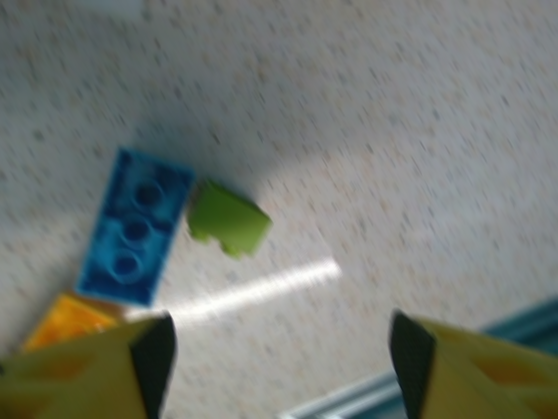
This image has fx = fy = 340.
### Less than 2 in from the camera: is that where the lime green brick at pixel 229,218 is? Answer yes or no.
no

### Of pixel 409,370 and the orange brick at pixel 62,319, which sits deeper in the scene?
the orange brick at pixel 62,319

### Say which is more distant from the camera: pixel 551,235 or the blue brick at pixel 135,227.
pixel 551,235

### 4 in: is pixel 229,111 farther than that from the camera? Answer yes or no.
yes

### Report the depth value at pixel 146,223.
5.7 in

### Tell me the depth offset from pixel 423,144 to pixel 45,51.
-2.2 in

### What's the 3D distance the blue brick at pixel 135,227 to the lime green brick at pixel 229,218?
1.6 in

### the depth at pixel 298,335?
7.8 in

